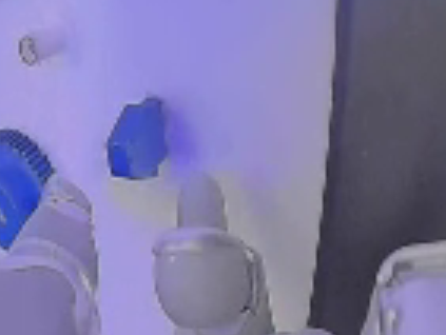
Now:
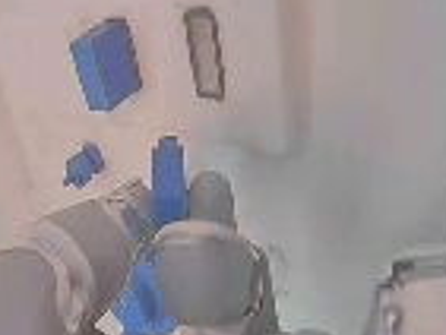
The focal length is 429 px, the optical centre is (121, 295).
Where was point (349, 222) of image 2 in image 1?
[222, 22]
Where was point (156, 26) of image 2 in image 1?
out of view
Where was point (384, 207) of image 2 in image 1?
out of view
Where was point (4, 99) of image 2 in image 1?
out of view
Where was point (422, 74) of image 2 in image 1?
out of view
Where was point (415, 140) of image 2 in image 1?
out of view
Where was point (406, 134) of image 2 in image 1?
out of view
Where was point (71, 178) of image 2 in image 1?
out of view
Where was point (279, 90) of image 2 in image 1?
out of view
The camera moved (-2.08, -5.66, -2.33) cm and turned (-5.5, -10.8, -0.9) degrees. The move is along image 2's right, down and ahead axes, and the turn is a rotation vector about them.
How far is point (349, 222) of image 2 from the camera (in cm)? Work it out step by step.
In image 1: (222, 22)
Lens distortion: too large to triangulate
Depth ≈ 12.5 cm
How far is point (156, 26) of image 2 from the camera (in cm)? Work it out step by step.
In image 1: out of view, so can't triangulate
Depth ≈ 12.8 cm
